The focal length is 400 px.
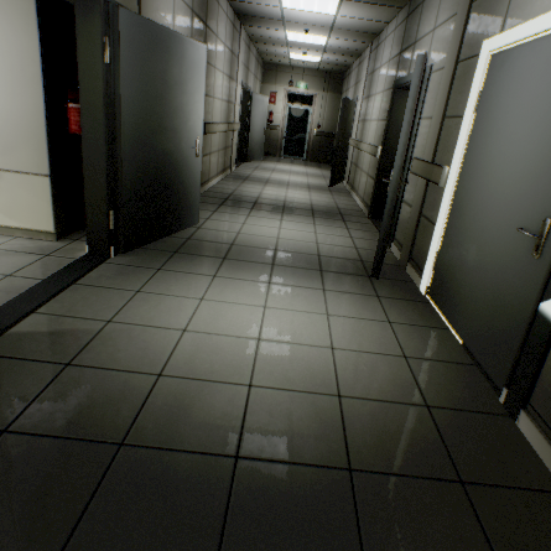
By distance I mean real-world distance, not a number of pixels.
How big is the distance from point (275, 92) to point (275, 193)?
8695 mm

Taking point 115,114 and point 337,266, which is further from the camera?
point 337,266

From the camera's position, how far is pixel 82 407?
1.94 meters

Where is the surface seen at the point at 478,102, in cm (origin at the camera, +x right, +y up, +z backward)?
(163, 139, -306)

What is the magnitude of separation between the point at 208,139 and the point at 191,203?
2.88m

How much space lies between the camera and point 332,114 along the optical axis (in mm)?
15008

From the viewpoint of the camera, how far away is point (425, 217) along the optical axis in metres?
4.01

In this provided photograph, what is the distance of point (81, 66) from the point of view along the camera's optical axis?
10.4 feet

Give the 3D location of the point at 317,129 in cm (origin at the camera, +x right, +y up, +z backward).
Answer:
(167, 571, -1524)

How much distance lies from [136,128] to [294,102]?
1287 centimetres

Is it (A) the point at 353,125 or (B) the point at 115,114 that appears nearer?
(B) the point at 115,114

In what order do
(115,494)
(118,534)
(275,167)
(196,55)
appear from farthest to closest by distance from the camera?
(275,167) → (196,55) → (115,494) → (118,534)

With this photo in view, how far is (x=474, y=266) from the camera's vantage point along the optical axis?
111 inches

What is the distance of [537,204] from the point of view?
85.3 inches

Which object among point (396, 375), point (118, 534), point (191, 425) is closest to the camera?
point (118, 534)

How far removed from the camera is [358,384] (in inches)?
91.8

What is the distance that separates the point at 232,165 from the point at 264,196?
9.61ft

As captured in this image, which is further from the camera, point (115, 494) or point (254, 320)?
point (254, 320)

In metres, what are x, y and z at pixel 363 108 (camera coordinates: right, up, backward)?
(2.03, 3.85, -8.93)

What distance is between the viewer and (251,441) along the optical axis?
185 centimetres

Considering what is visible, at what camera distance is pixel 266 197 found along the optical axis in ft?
24.5

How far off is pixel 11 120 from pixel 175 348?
2694 millimetres

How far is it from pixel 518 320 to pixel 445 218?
146 cm
